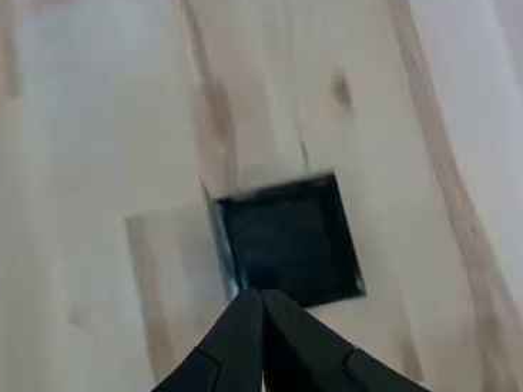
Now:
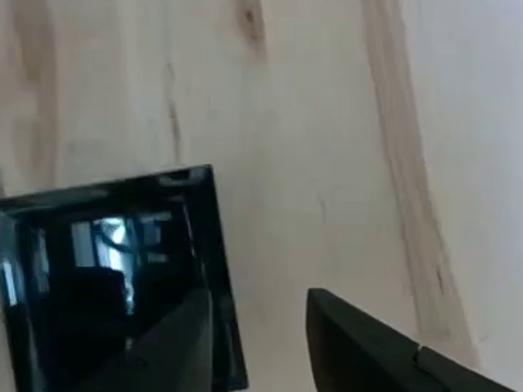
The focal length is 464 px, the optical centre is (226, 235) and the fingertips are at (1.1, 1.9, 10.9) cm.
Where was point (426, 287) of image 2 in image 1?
[465, 234]
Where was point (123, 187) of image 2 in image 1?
[279, 189]
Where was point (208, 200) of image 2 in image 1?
[333, 190]
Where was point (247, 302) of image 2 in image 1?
[360, 246]
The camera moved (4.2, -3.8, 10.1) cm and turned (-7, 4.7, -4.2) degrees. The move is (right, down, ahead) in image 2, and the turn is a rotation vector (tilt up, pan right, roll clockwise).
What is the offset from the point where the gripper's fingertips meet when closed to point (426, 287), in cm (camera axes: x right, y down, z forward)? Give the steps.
In image 1: (465, 234)
Lens distortion: small
With the camera's turn undone = (465, 234) rotated by (7, -4.7, 4.2) degrees = (421, 194)
Disparity in y = 194 - 287 = -93 px
Pixels from centre = 194 - 235 = -41 px
Depth = (focal length * move down - pixels from centre * move ahead) / disparity = (464 * (-3.8) - (-41) * 10.1) / (-93) = (-1763.2 - (-414.1)) / (-93) = -1349.1 / (-93) = 14.5 cm
Right of the camera = (x - centre x) * depth / focal length = (426 - 226) * 14.5 / 464 = 6.2 cm
Down from the camera = (y - centre y) * depth / focal length = (287 - 235) * 14.5 / 464 = 1.6 cm
Offset = (right, down, depth) - fingertips = (6.2, 1.6, 14.5) - (1.1, 1.9, 10.9) = (5.1, -0.3, 3.6) cm
Between the fingers? no
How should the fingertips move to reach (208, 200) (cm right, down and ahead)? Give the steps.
In image 1: (333, 190)
Lens distortion: small
With the camera's turn undone = (333, 190) rotated by (7, -4.7, 4.2) degrees = (300, 140)
Disparity in x = 300 - 208 = 92 px
Pixels from centre = 300 - 226 = 74 px
Depth = (focal length * move right - pixels from centre * move ahead) / disparity = (464 * 4.2 - 74 * 10.1) / 92 = (1948.8 - 747.4) / 92 = 1201.4 / 92 = 13.1 cm
Right of the camera = (x - centre x) * depth / focal length = (208 - 226) * 13.1 / 464 = -0.5 cm
Down from the camera = (y - centre y) * depth / focal length = (200 - 235) * 13.1 / 464 = -1.0 cm
Offset = (right, down, depth) - fingertips = (-0.5, -1.0, 13.1) - (1.1, 1.9, 10.9) = (-1.6, -2.9, 2.2) cm
Between the fingers? no
